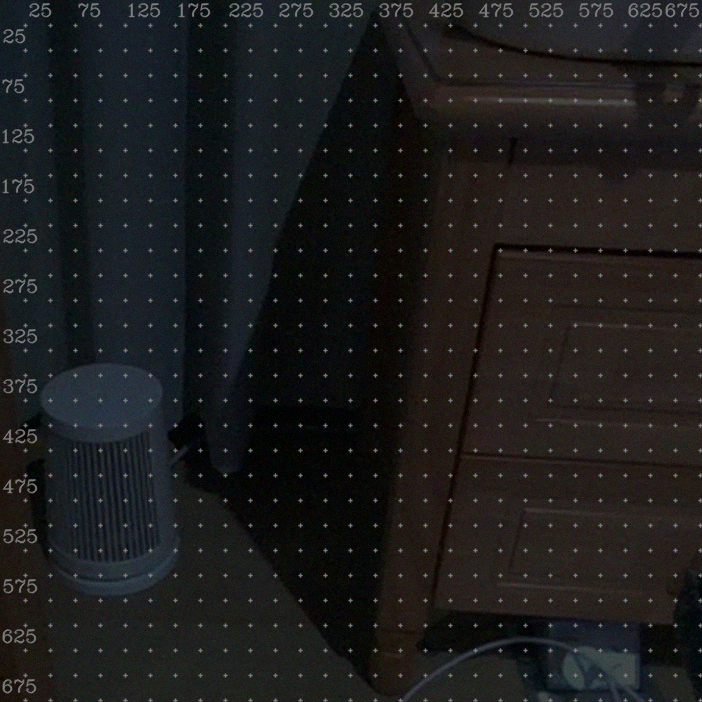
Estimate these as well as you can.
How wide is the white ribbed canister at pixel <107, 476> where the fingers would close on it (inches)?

The white ribbed canister at pixel <107, 476>: about 4.7 in.

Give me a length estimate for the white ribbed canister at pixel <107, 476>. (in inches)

It's 9.0 in long.

